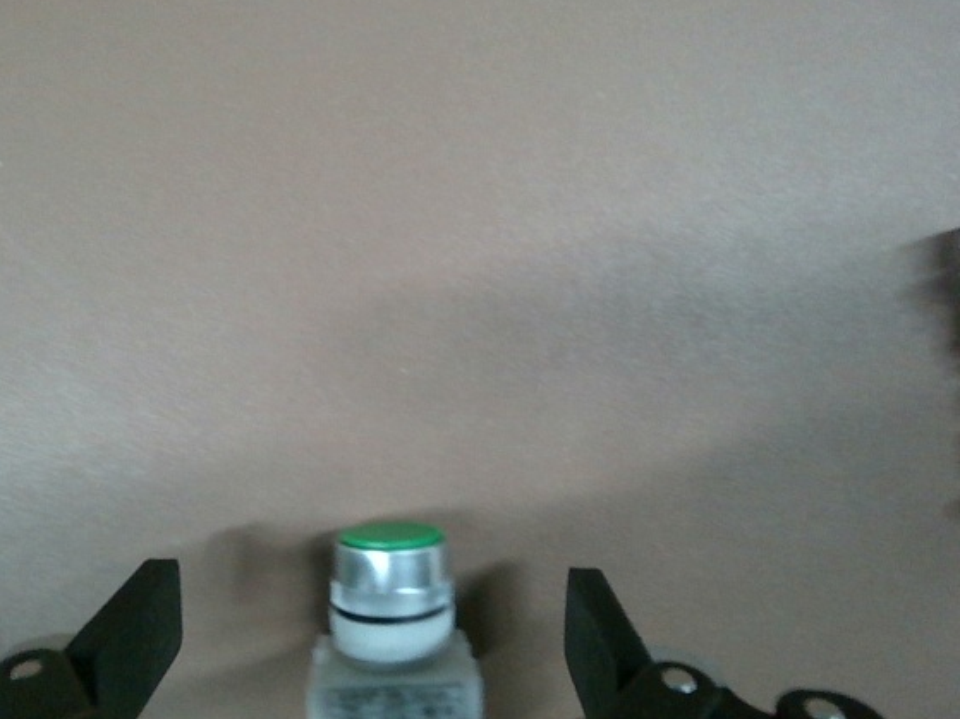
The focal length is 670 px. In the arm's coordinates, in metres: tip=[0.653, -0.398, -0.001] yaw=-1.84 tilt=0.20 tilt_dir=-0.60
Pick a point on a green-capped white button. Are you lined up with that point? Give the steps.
Green-capped white button: at (388, 616)
Spot straight below the gripper: (374, 607)
Offset right in the image ≈ 0.003 m
Offset up in the image ≈ 0.005 m
Image right, in the arm's axes = (cos(yaw), sin(yaw)) = (cos(-1.84), sin(-1.84)) = (-0.266, -0.964)
Image up, in the arm's axes = (-sin(yaw), cos(yaw)) = (0.964, -0.266)
Move = offset right × image right + offset up × image up = 0.003 × (-0.266, -0.964) + 0.005 × (0.964, -0.266) = (0.004, -0.004) m
Goal = tip + move = (0.653, -0.398) + (0.004, -0.004) = (0.657, -0.402) m
Distance to move = √(0.004² + (-0.004)²) = 0.006 m
Lined up (within 0.02 m)? 0.006 < 0.02, so yes
